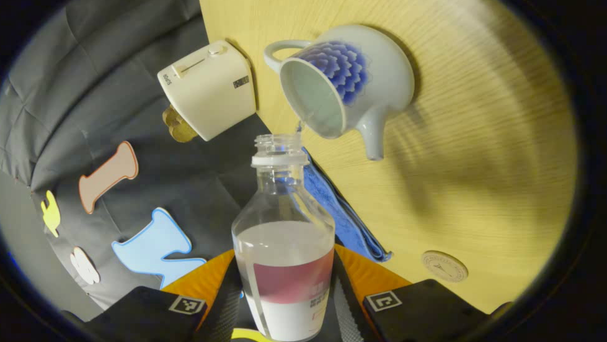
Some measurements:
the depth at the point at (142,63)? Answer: 12.3 in
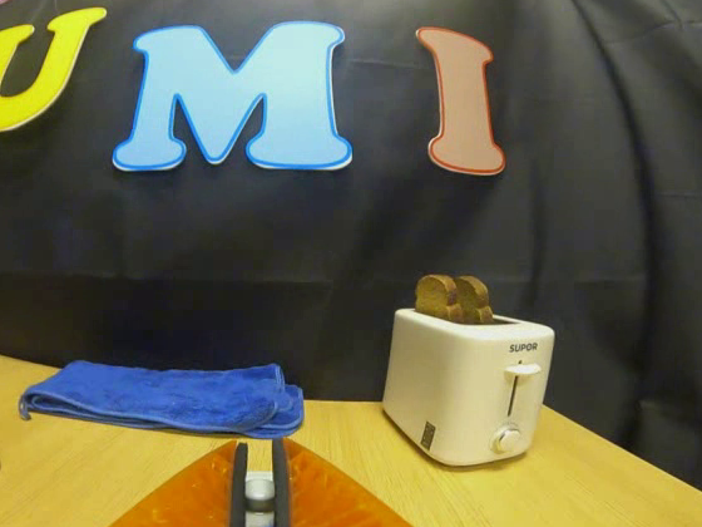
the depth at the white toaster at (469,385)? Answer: 14.2 in
